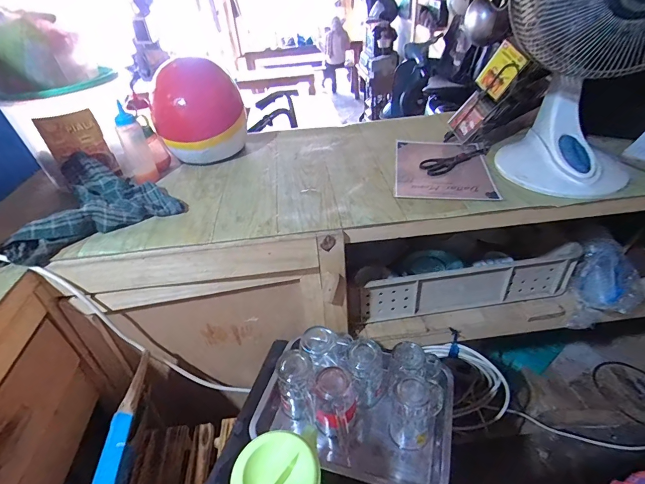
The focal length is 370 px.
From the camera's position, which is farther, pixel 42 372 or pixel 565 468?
pixel 565 468

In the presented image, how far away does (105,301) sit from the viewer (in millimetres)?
739

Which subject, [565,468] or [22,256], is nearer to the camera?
[22,256]

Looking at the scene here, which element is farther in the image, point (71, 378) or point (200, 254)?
point (71, 378)

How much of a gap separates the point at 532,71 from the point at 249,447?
0.906m

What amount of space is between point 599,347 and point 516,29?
1.319 meters

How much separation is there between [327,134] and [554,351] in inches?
47.99

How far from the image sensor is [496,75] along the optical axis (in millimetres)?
831

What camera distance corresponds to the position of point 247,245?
0.693 meters

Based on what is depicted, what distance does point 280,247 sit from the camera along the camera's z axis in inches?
27.79

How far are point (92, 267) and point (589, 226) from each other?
1.223 metres

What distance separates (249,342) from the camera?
905mm

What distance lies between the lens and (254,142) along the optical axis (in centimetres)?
107.5

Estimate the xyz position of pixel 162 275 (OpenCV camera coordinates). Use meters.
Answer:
(-0.314, 0.065, 0.717)

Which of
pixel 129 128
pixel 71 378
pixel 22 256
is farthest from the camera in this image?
pixel 129 128

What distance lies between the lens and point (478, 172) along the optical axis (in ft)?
2.777

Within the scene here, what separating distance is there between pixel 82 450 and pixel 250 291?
53.6 centimetres

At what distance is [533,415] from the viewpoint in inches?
51.06

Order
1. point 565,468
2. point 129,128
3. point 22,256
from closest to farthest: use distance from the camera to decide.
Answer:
point 22,256 → point 129,128 → point 565,468

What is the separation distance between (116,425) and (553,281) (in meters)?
1.044

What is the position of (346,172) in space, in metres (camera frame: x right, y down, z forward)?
(0.059, -0.171, 0.895)

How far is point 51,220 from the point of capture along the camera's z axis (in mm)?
708

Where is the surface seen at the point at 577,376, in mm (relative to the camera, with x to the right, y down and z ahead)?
(939, 497, 1344)
